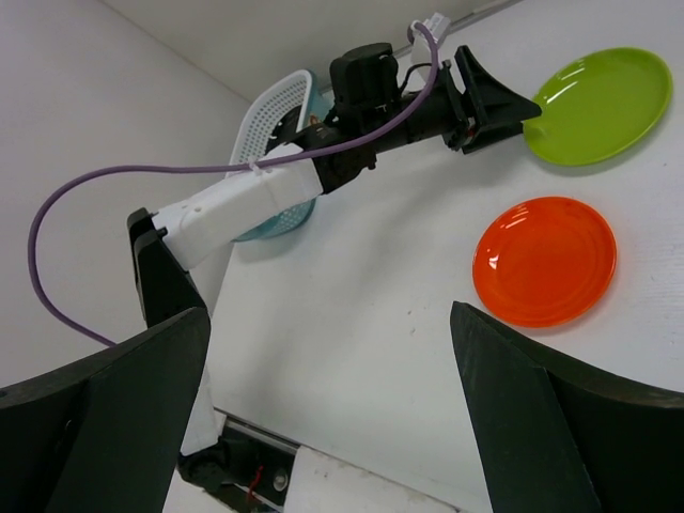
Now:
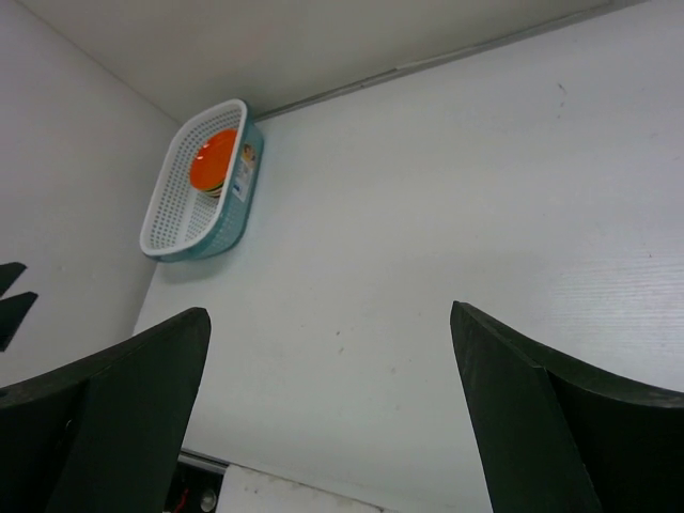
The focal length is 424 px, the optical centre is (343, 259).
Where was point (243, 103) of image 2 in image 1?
[308, 73]
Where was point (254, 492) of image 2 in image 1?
[324, 476]
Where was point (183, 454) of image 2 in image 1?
[257, 431]
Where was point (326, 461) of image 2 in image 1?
[397, 450]
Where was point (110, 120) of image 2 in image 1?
[184, 105]
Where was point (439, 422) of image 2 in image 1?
hidden
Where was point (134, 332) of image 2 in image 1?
[214, 311]
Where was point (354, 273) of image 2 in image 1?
[426, 246]
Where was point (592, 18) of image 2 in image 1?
out of view
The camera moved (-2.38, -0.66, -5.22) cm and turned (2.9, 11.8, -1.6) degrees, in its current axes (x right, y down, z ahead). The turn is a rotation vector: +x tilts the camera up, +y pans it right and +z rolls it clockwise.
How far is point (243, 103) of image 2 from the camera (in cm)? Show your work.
In image 1: (308, 73)
Lens distortion: small
Corrected for the turn = (308, 73) rotated by (-2.9, -11.8, 1.6) degrees = (224, 90)
Disparity in x = 224 - 243 = -19 px
Pixels from centre = 224 - 343 = -119 px
Depth = (focal length * move right - pixels from centre * move ahead) / disparity = (424 * (-2.38) - (-119) * (-5.22)) / (-19) = (-1009.12 - 621.18) / (-19) = -1630.3 / (-19) = 85.8 cm
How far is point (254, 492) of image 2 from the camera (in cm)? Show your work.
In image 1: (324, 476)
Lens distortion: small
Corrected for the turn = (324, 476) rotated by (-2.9, -11.8, 1.6) degrees = (226, 510)
Disparity in x = 226 - 254 = -28 px
Pixels from centre = 226 - 343 = -117 px
Depth = (focal length * move right - pixels from centre * move ahead) / disparity = (424 * (-2.38) - (-117) * (-5.22)) / (-28) = (-1009.12 - 610.74) / (-28) = -1619.86 / (-28) = 57.9 cm
